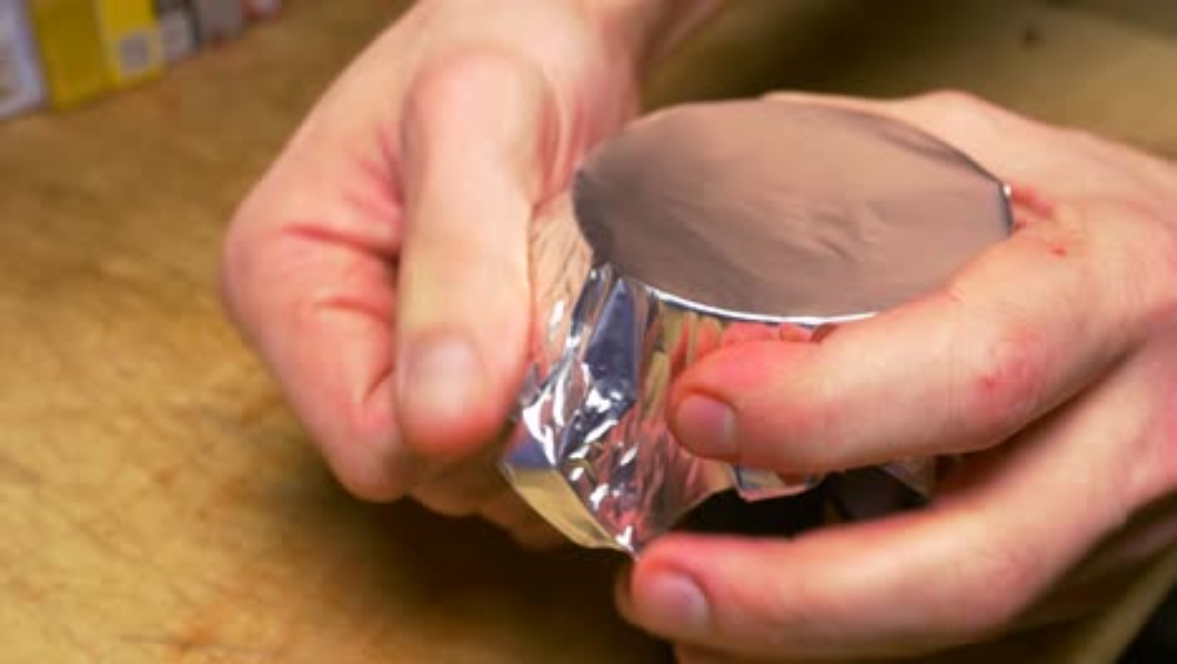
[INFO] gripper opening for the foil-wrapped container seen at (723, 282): 2.9 in
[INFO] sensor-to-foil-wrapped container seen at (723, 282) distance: 12.3 in
